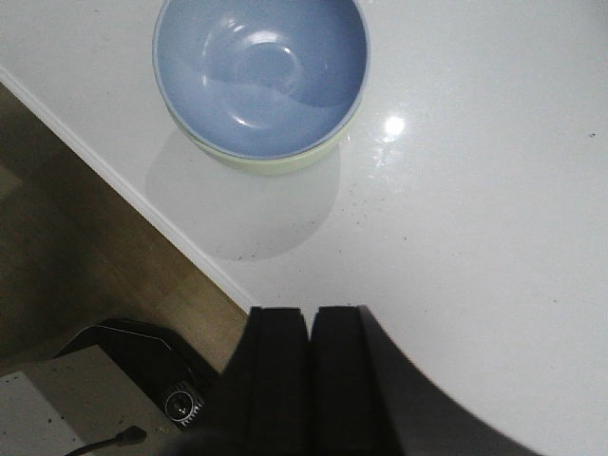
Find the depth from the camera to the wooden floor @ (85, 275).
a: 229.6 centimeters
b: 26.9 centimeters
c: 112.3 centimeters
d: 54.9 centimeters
c: 112.3 centimeters
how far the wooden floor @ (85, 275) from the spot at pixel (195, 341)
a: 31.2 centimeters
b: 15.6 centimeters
a: 31.2 centimeters
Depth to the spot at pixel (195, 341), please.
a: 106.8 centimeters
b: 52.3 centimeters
a: 106.8 centimeters
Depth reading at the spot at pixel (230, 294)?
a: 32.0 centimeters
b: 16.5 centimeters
a: 32.0 centimeters
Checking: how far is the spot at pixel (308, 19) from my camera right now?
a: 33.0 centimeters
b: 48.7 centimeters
a: 33.0 centimeters
